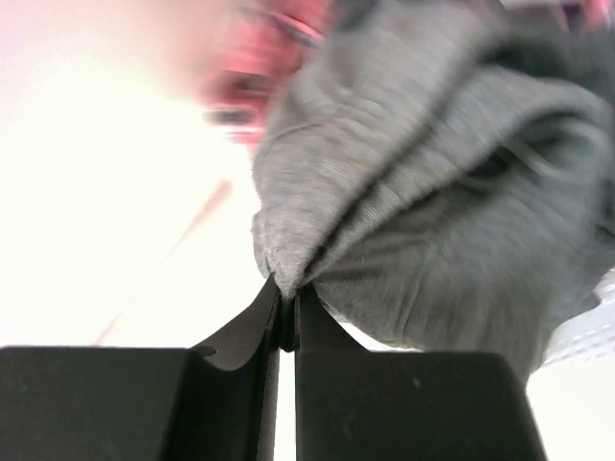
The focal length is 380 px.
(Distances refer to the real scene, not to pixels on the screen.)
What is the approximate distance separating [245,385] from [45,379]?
0.069ft

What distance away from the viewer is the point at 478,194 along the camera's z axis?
221 mm

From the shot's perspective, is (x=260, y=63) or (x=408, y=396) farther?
(x=260, y=63)

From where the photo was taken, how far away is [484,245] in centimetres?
21.7

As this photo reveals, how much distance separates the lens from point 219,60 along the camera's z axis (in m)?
0.295

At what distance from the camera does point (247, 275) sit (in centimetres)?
49.4

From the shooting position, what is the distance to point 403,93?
0.167 m

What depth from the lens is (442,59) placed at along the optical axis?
0.554 ft

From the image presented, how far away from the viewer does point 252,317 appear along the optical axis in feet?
0.312

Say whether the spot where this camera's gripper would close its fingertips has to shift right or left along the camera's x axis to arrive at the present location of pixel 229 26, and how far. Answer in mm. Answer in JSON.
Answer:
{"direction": "left", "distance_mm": 52}

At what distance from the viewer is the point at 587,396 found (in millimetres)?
295

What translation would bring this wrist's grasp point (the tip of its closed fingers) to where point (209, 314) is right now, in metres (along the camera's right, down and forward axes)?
(-0.137, 0.097, 0.398)

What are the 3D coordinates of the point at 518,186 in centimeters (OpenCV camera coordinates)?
(12.5, -2.9, 22.2)

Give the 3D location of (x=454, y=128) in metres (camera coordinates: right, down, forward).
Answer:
(0.069, -0.051, 0.178)

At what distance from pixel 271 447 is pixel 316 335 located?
0.079 ft

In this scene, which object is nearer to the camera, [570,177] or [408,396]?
[408,396]

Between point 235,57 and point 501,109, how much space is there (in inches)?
7.98

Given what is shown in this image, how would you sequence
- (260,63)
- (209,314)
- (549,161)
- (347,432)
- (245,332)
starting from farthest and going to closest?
1. (209,314)
2. (260,63)
3. (549,161)
4. (245,332)
5. (347,432)

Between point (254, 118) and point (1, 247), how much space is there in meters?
0.301

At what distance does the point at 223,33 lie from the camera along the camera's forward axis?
11.05 inches

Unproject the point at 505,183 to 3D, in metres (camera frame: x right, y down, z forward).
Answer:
(0.118, -0.031, 0.223)

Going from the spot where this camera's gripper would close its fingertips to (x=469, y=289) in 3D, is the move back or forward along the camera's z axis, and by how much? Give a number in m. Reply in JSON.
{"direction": "forward", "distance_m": 0.065}

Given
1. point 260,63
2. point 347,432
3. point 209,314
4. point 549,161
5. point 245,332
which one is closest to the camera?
point 347,432

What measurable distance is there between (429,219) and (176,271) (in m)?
0.460

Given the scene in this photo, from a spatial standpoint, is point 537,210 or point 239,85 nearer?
point 537,210

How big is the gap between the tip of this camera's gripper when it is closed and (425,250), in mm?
97
